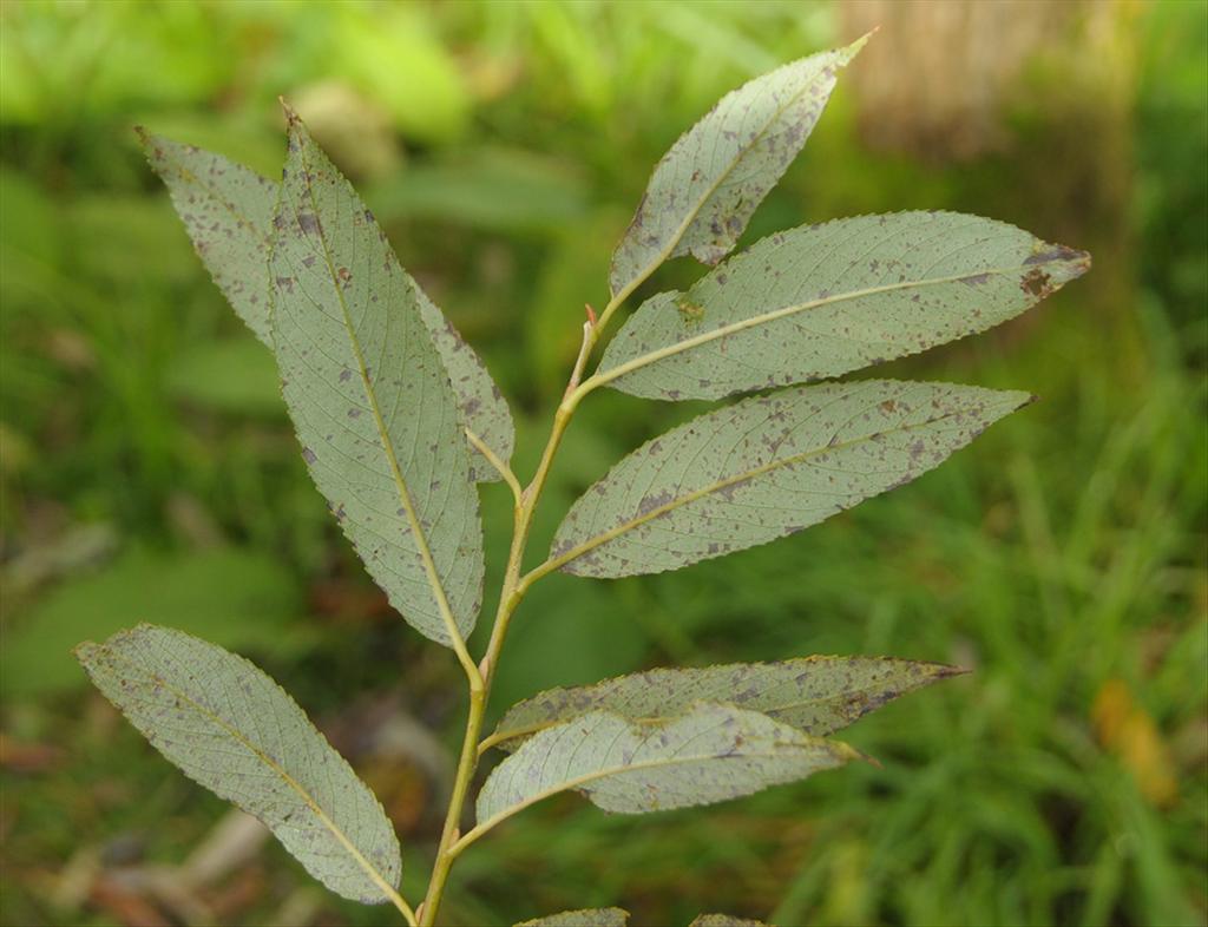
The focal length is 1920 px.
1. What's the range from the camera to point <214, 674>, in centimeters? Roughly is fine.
29 centimeters
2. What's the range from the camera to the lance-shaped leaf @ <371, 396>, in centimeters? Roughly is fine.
29 centimeters
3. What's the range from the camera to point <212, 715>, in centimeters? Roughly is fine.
29 centimeters
